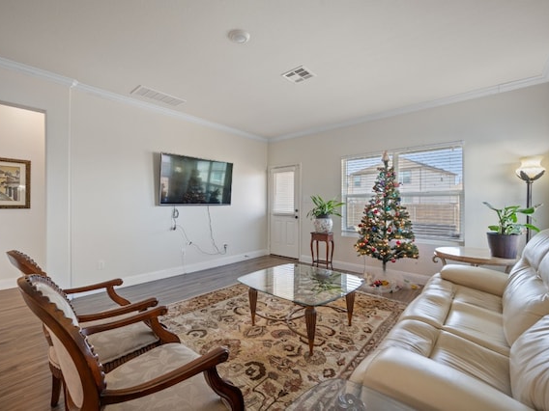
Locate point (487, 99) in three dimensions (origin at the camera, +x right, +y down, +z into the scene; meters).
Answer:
(2.85, -1.42, 3.54)

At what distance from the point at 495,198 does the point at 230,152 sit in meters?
4.28

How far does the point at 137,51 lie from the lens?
2.51 meters

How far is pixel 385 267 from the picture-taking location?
3951 mm

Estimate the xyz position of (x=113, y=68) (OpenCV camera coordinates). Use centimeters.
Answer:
(-184, -157, 281)

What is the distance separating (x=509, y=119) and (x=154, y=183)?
5.06m

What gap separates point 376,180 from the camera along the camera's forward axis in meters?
4.08

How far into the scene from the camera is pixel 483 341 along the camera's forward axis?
146 centimetres

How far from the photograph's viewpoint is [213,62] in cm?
272

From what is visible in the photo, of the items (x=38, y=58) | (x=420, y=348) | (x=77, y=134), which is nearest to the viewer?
(x=420, y=348)

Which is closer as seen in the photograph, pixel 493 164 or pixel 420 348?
pixel 420 348

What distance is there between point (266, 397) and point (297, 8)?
2796 mm

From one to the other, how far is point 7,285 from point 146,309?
11.9ft

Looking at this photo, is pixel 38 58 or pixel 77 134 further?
pixel 77 134

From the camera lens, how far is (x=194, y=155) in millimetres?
4521

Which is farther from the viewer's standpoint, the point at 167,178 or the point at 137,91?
the point at 167,178

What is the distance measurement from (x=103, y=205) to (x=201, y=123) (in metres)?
2.17

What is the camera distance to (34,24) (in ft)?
6.83

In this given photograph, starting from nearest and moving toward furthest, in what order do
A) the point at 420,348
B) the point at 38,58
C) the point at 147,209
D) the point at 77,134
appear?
the point at 420,348, the point at 38,58, the point at 77,134, the point at 147,209

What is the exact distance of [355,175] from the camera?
4767mm

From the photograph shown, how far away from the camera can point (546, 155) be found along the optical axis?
3.17 metres

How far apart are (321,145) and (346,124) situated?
61 centimetres

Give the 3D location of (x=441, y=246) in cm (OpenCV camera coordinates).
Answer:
(246, 61, 388)
